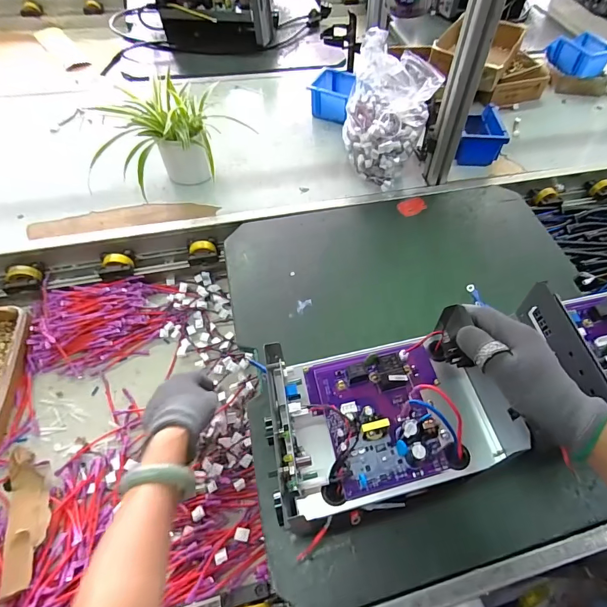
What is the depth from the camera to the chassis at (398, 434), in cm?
37.9
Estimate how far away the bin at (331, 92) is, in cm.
90.9
